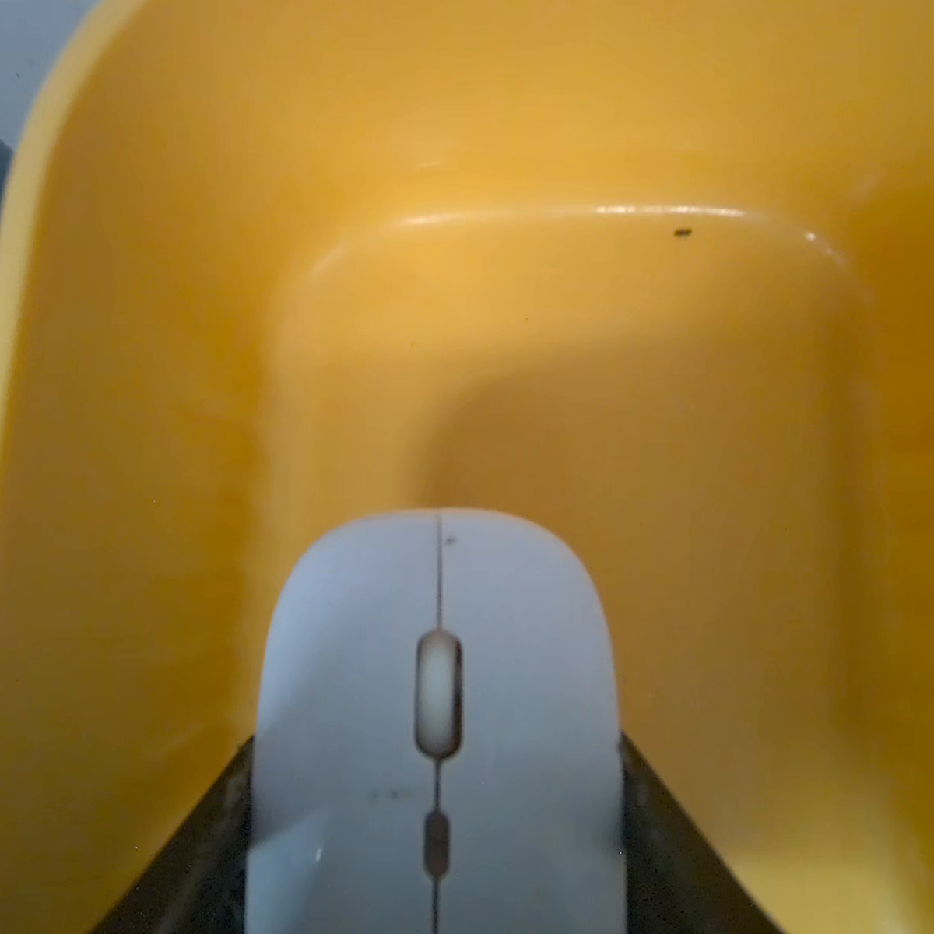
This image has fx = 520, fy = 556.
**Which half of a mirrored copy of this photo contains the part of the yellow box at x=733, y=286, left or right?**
left

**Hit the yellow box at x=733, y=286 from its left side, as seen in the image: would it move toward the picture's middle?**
no

